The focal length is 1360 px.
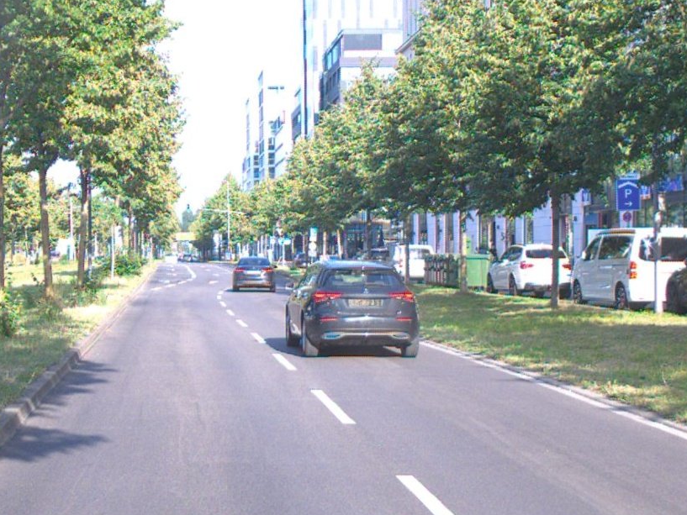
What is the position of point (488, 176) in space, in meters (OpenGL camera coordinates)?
(3.58, 1.92, -34.42)

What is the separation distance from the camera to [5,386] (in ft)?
45.4

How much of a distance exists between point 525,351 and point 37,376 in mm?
8484

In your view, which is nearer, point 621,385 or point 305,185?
point 621,385

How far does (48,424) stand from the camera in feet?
40.4

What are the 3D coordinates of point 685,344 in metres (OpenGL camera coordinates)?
(5.15, -1.26, -21.18)

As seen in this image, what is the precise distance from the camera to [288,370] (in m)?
18.7

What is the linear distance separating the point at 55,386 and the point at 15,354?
3483 millimetres

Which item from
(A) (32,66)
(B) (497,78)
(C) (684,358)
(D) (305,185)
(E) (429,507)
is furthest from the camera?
(D) (305,185)

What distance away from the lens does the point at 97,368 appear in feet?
61.4

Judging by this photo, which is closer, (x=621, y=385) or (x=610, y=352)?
(x=621, y=385)

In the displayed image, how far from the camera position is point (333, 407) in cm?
1408

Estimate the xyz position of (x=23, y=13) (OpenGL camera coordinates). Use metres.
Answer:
(-5.53, 4.04, -23.08)

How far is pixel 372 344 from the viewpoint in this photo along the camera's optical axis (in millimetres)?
19962

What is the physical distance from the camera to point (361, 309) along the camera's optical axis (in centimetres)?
1996

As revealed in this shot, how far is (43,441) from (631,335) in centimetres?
1428

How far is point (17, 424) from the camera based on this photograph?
11.6 metres

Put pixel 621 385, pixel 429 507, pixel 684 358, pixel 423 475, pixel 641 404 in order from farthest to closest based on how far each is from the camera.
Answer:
pixel 684 358 > pixel 621 385 > pixel 641 404 > pixel 423 475 > pixel 429 507

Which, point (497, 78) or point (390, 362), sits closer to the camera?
point (390, 362)

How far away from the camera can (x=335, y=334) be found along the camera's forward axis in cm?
1989

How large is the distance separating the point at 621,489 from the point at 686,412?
13.3ft

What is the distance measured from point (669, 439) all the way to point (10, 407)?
5896mm

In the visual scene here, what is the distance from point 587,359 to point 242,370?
475 cm
